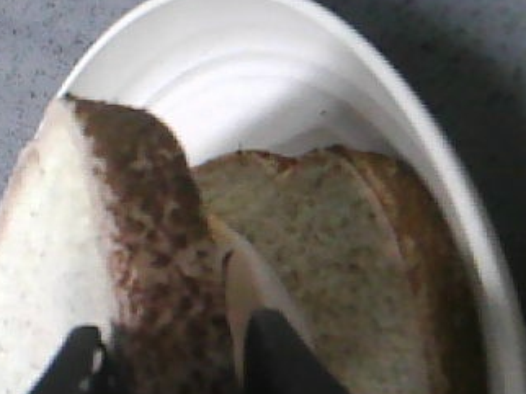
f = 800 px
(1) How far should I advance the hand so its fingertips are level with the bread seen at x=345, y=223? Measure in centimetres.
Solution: Approximately 4.6 cm
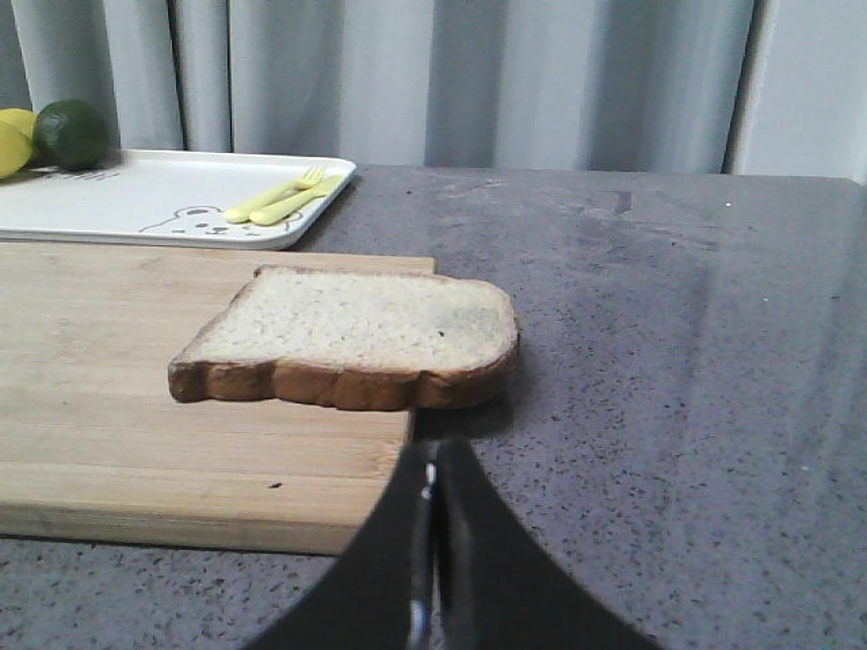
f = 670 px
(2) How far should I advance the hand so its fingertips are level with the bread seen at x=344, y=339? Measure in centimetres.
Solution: Approximately 16.7 cm
